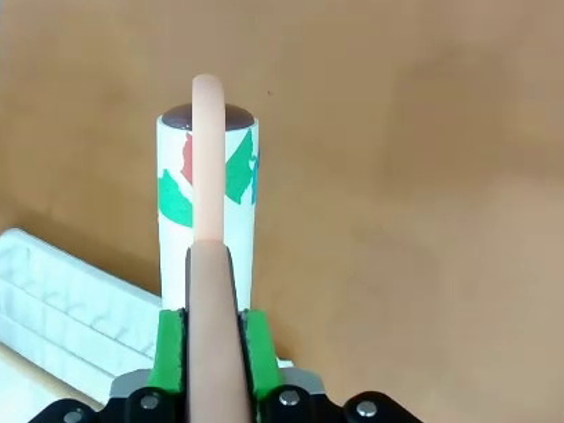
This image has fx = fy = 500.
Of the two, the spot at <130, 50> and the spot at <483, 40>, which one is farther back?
The spot at <130, 50>
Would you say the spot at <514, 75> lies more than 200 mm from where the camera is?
Yes
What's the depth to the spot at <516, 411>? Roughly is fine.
352 mm
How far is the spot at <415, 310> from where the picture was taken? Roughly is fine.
352 mm
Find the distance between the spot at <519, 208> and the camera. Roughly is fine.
307 mm
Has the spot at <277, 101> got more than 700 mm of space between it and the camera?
No
